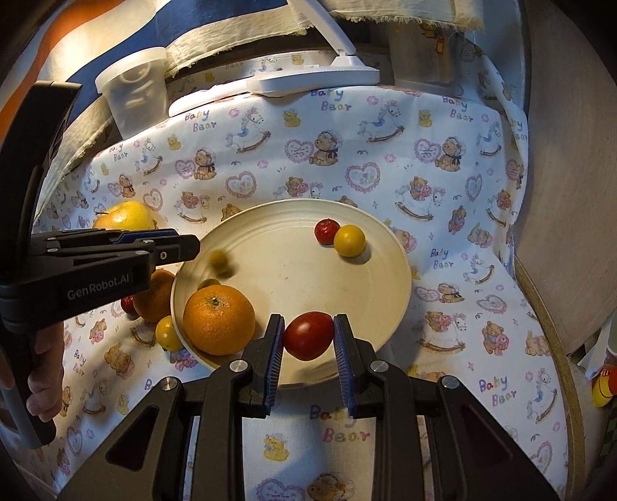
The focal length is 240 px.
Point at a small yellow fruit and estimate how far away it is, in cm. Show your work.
Position in the image: (350, 241)
Edge pixels: (349, 224), (349, 258)
Apparent span = 258 − 224 = 34 px
Actual span ≈ 2.9 cm
Distance from the camera = focal length × actual span / apparent span = 240 × 2.9 / 34 = 20.5 cm
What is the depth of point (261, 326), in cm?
17.1
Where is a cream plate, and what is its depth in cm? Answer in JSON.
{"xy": [285, 273], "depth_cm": 20.7}
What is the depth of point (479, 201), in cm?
21.8
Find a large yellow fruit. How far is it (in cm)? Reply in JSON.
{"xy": [219, 317], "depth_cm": 13.4}
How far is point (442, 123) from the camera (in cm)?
18.1
